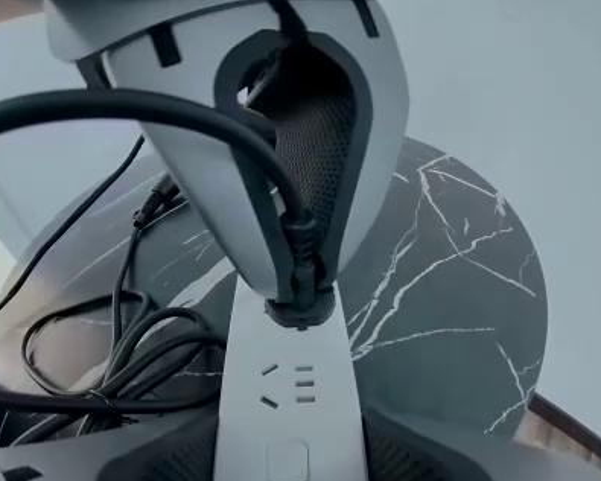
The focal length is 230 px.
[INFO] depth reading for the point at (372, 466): 5.4 centimetres
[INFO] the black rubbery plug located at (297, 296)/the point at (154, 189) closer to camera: the black rubbery plug located at (297, 296)
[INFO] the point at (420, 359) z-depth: 10.6 centimetres
